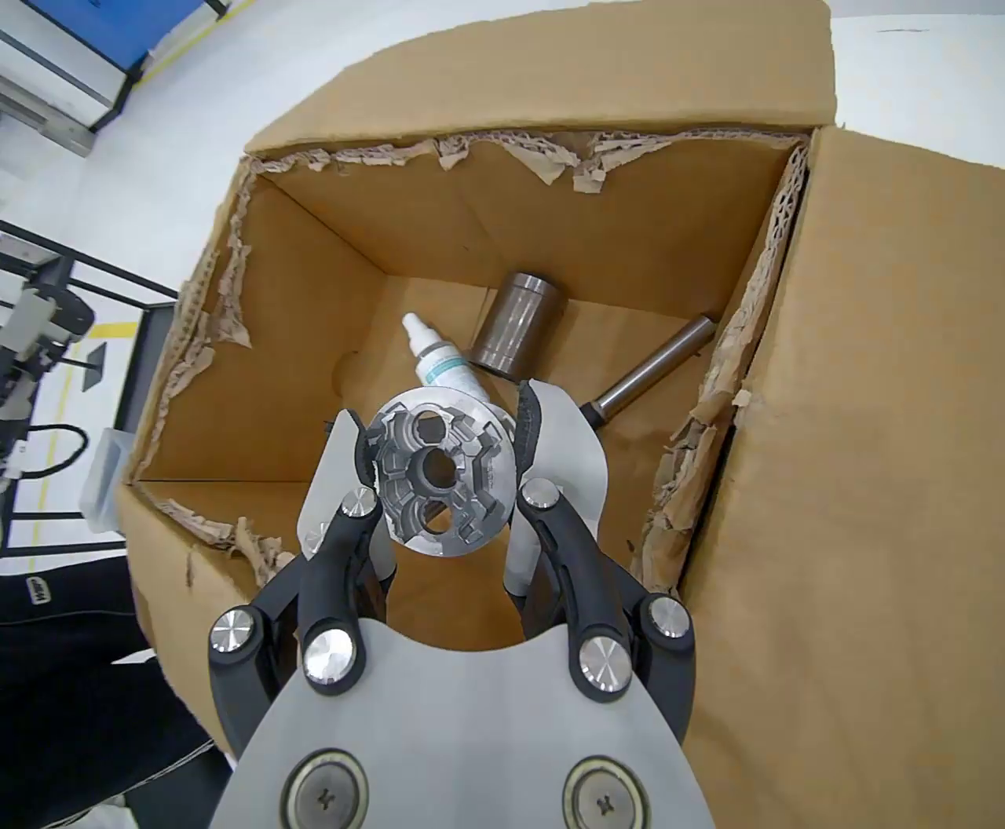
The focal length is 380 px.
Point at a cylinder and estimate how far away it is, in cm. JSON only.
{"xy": [528, 306], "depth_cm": 26.2}
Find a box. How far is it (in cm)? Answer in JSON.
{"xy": [630, 154], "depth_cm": 13.9}
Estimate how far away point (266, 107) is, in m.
1.874
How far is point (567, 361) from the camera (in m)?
0.287
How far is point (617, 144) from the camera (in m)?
0.139
